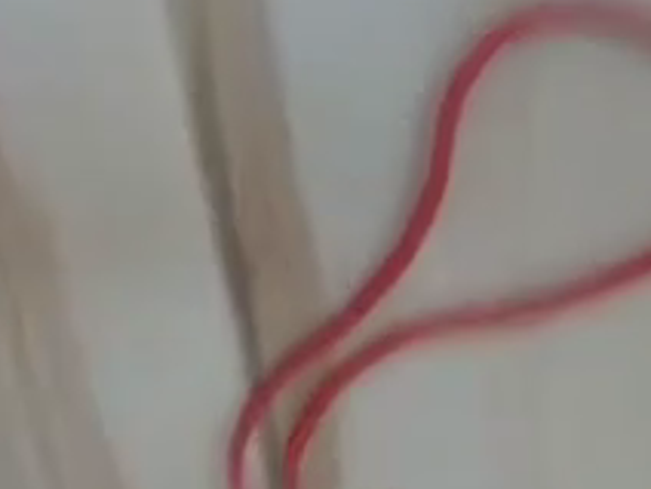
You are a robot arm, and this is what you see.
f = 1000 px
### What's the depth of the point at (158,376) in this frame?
0.137 m

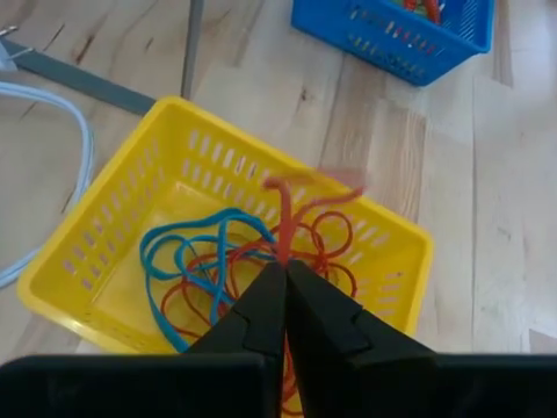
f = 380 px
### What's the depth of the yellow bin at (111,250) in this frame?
0.183 m

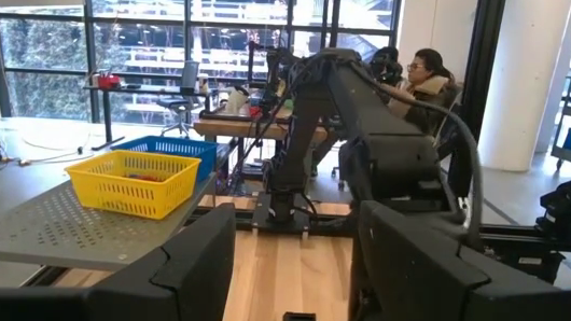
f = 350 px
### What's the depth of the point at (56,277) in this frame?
0.552 m

